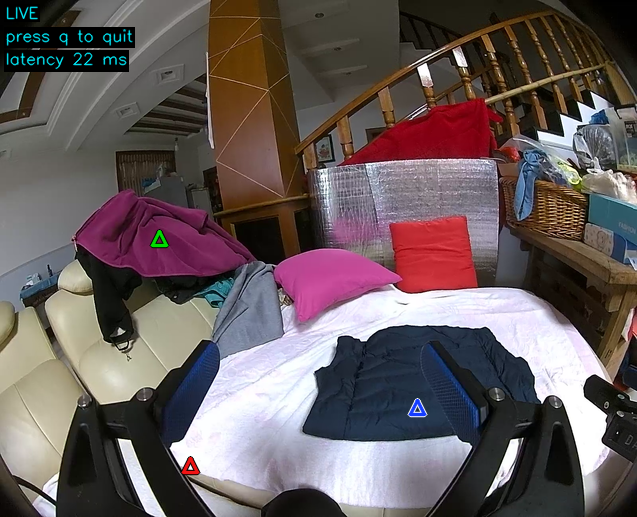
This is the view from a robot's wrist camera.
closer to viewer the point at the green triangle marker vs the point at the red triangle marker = point at the red triangle marker
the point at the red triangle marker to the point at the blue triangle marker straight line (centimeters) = 47.2
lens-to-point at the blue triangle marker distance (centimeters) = 39.1
